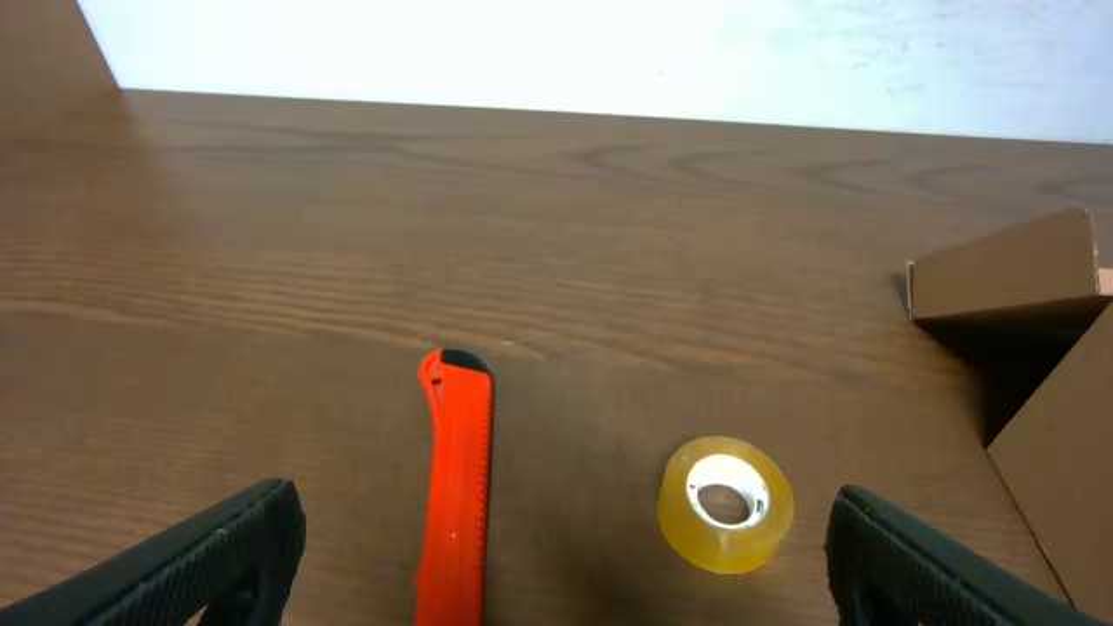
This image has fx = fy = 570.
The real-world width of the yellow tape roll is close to 52 millimeters.
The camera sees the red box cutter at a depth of 278 millimeters.
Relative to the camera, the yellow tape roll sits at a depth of 222 millimeters.
